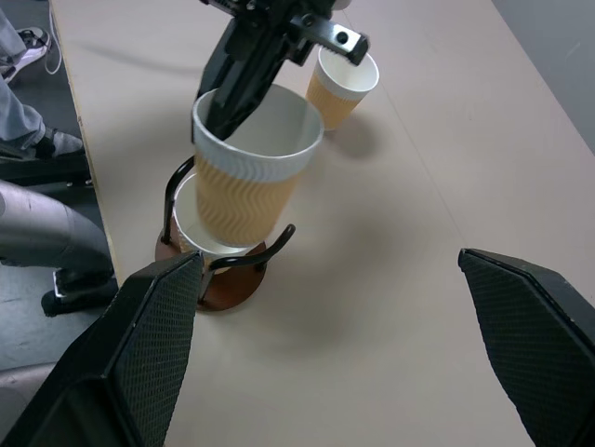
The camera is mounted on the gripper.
[request] how far away is pixel (363, 129) from the camera in this shot
No need to be exact.
[reply] I'd say 49 centimetres.
[request] which is deeper pixel (73, 251) or pixel (83, 61)
[reply] It's pixel (73, 251).
[request] how far is pixel (363, 129) from pixel (73, 251) in real life
No need to be exact.
[reply] 47 centimetres or so.
[request] please estimate depth for pixel (145, 330)
No need to be exact.
[reply] About 7 centimetres.
[request] is pixel (531, 413) behind pixel (483, 256) depth-wise
(Y/N)
[reply] N.
[request] Let me check the distance from pixel (531, 413) to pixel (483, 256). No need to be exact.
[reply] Around 4 centimetres.
[request] Depth to pixel (505, 28), please. No need to be exact.
[reply] The camera is 73 centimetres from pixel (505, 28).
